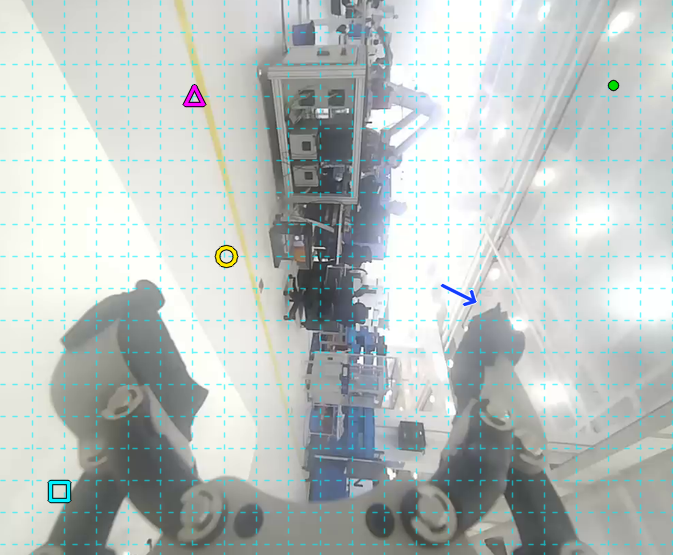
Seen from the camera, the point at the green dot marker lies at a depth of 6.46 m.
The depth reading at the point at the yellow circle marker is 2.21 m.
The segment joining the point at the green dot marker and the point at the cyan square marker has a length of 9.13 m.
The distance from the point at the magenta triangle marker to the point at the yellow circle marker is 0.97 m.
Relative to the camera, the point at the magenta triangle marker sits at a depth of 1.76 m.
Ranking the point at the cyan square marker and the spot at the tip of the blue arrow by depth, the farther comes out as the spot at the tip of the blue arrow.
